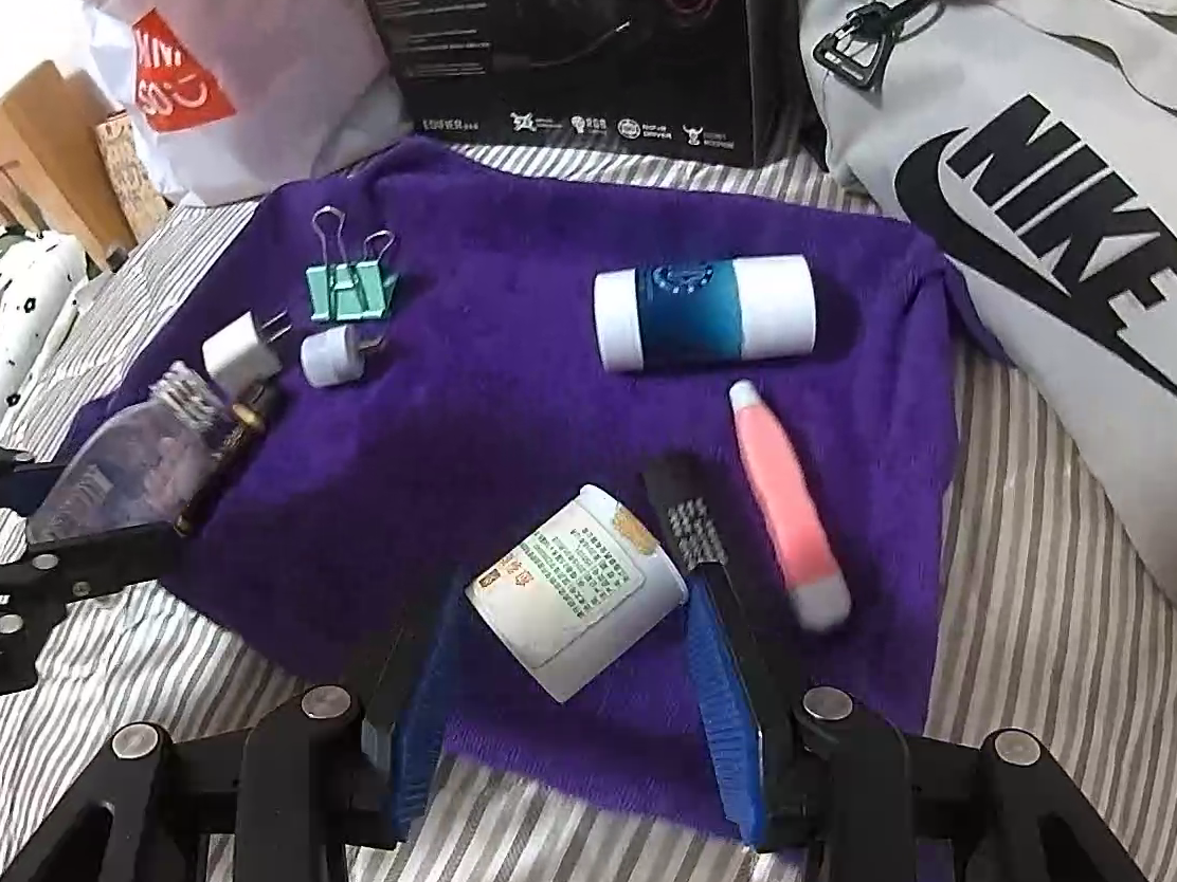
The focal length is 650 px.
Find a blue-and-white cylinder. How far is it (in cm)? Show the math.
Pixel: (701, 324)
Edges: (594, 324), (817, 303)
Size in pixels = √((817 - 594)² + (324 - 303)²) = 224 px
Physical size ≈ 7.6 cm
Distance = focal length × physical size / size in pixels = 650 × 7.6 / 224 = 22.1 cm
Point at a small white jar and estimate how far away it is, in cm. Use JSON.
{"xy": [579, 604], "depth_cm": 10.5}
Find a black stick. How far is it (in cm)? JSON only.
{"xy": [690, 519], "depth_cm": 19.1}
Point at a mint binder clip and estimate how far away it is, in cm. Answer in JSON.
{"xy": [348, 292], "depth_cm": 28.4}
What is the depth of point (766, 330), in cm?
21.0
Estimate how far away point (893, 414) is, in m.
0.19
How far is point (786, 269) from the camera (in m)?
0.21
